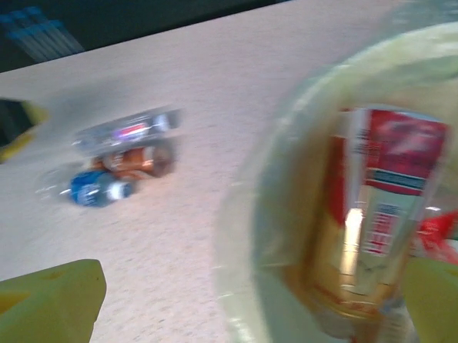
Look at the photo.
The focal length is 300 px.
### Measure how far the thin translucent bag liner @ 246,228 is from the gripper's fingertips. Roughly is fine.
around 3 inches

